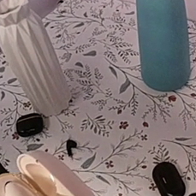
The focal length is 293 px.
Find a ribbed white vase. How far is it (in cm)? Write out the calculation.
Pixel: (27, 52)
Edges: (9, 64), (52, 45)
Span in the image = √((52 − 9)² + (64 − 45)²) = 47 px
Physical span ≈ 7.7 cm
Depth = focal length × physical span / span in the image = 293 × 7.7 / 47 = 48.0 cm
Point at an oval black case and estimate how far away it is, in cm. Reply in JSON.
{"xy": [168, 180], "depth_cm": 39.9}
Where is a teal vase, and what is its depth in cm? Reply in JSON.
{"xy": [162, 32], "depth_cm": 44.3}
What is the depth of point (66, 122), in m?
0.55
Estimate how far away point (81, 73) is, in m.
0.63
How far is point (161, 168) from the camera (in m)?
0.42
